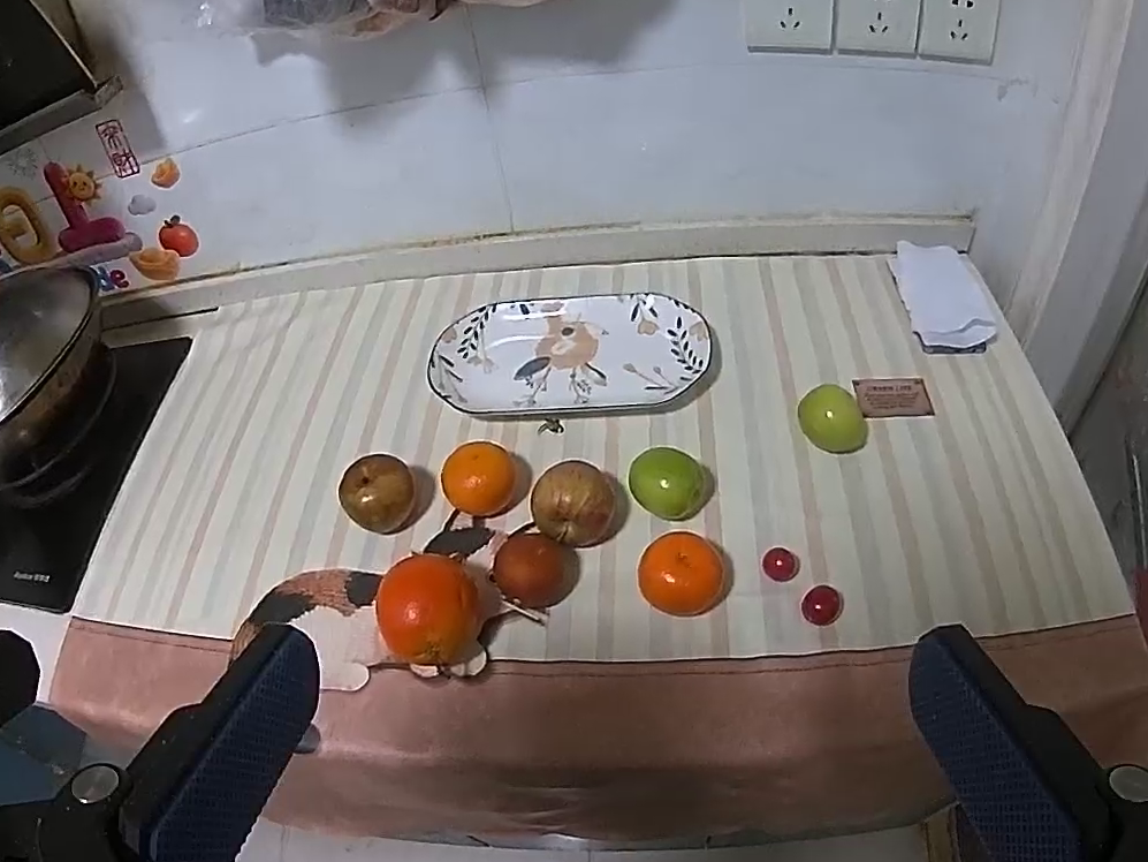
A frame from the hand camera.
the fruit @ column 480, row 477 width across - 65 millimeters
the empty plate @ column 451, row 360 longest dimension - 282 millimeters
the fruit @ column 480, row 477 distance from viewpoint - 570 millimeters
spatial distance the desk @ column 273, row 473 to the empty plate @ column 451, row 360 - 213 millimeters
